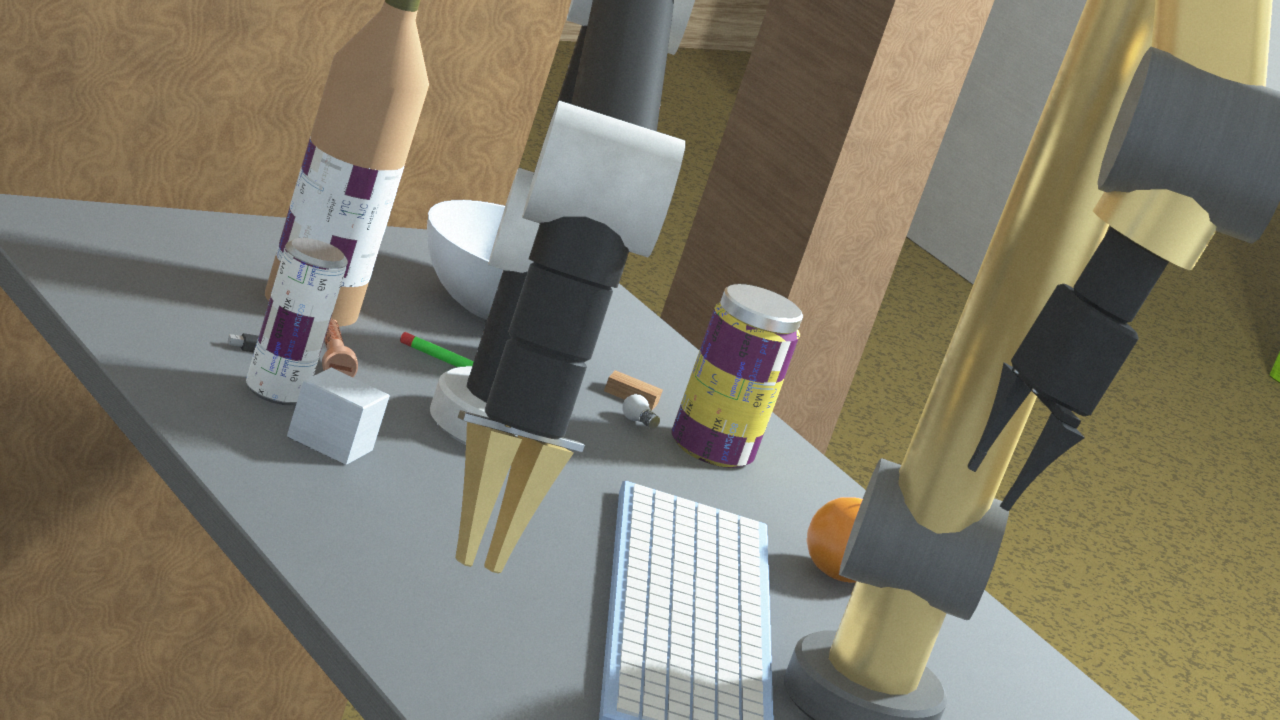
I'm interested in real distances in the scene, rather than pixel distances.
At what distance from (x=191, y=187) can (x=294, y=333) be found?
0.593m

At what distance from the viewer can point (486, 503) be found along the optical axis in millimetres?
2051

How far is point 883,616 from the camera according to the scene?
2.187 m

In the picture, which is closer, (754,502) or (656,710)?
(656,710)

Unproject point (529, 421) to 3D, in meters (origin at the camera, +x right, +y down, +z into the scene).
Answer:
(-0.077, 0.043, 2.035)

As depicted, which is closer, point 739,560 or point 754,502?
point 739,560

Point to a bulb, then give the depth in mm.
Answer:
(640,411), 2637 mm

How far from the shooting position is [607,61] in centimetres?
216.5

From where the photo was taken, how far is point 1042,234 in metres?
2.033

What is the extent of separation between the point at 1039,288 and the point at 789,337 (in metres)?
0.555

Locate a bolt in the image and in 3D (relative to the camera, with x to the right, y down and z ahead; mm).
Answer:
(338, 352), at (-260, -6, 2504)

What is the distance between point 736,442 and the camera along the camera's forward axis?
8.548ft

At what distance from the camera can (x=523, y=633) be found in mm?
2186

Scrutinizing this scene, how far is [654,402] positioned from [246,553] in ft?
1.961

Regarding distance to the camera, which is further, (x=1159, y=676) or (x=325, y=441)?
(x=1159, y=676)

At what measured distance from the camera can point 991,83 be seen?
5835 mm

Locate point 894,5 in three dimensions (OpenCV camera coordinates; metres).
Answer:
(0.338, -0.471, 3.866)

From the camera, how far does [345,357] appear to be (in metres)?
2.506

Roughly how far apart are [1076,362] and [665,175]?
0.346 meters
